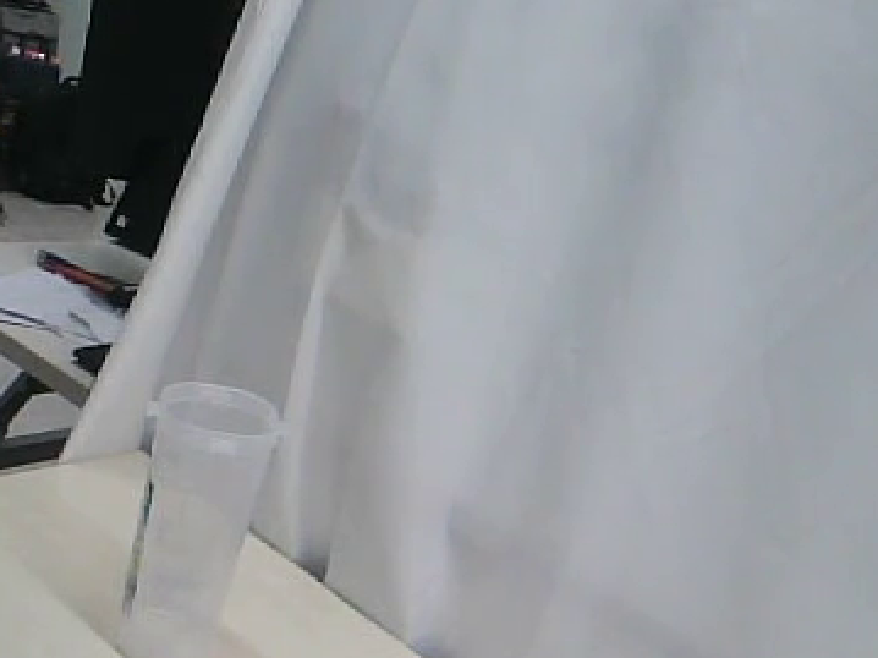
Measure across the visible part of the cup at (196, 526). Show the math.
True size ~ 7.0 cm
Edge pixels: (141, 518), (245, 534)
Size in the image = sqrt((245 - 141)**2 + (534 - 518)**2) = 105 px
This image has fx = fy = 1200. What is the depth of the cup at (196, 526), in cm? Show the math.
Depth = focal length * true size / size in the image = 1200 * 7.0 / 105 = 80.0 cm
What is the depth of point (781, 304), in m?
0.786
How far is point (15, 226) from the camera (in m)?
4.629
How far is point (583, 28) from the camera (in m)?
0.879
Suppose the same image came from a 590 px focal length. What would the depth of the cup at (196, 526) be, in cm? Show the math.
Depth = focal length * true size / size in the image = 590 * 7.0 / 105 = 39.3 cm
